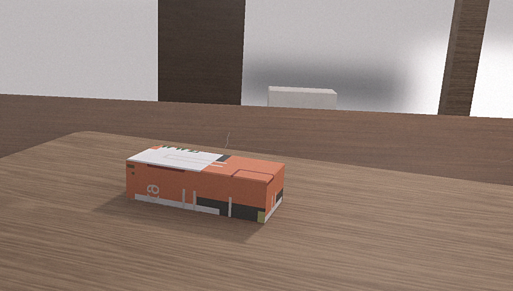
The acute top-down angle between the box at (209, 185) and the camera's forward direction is 73 degrees.
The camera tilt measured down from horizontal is 15 degrees.
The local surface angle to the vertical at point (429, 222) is 90 degrees.
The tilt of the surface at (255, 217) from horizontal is 89 degrees.
